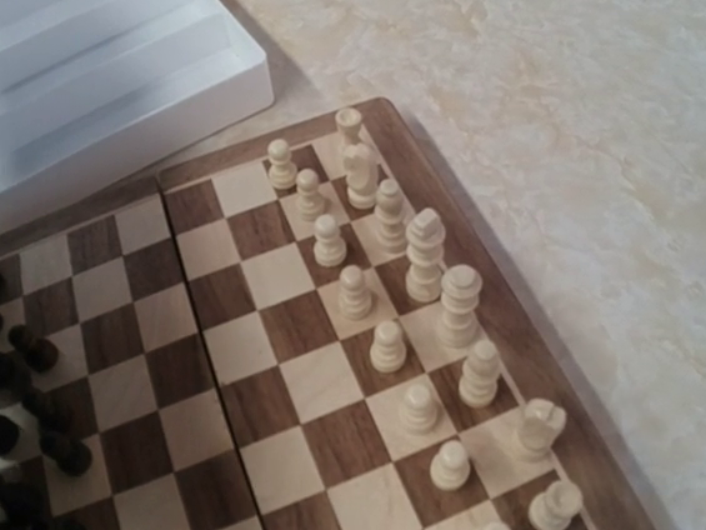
<question>How far would I have to move to get from the spot at pixel (186, 404) to the spot at pixel (665, 120) in a straight line, in inches? Reply in plain English.</question>
<answer>Looks like 13.2 inches.</answer>
<question>Less than 20 inches between the lens and the spot at pixel (382, 273)? Yes or no?</question>
<answer>Yes.</answer>
<question>distance the spot at pixel (585, 180) and the spot at pixel (581, 236)
(Unit: inches) Reply in plain English.</question>
<answer>Roughly 1.7 inches.</answer>
<question>Along the viewing direction, how far away is the spot at pixel (611, 218), in inches? Reply in plain English.</question>
<answer>It's roughly 13.6 inches from the lens.</answer>
<question>Depth-wise, which is further back, the spot at pixel (585, 180) or the spot at pixel (186, 404)? Reply in plain English.</question>
<answer>My answer is the spot at pixel (585, 180).</answer>
<question>How far back from the lens is the spot at pixel (665, 120), in inches? Reply in plain English.</question>
<answer>Approximately 15.1 inches.</answer>
